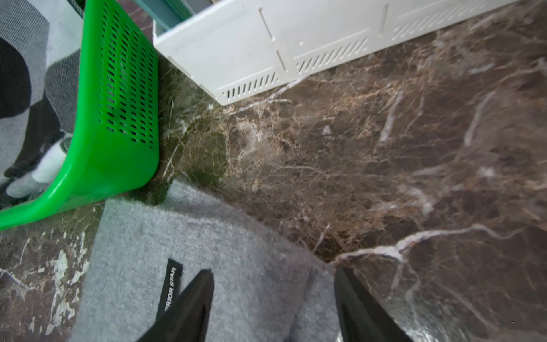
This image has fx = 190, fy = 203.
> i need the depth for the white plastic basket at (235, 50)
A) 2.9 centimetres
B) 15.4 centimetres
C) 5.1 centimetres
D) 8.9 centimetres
B
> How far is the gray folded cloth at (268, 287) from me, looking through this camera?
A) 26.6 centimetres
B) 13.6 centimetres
B
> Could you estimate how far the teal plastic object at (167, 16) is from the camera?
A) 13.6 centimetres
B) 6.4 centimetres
A
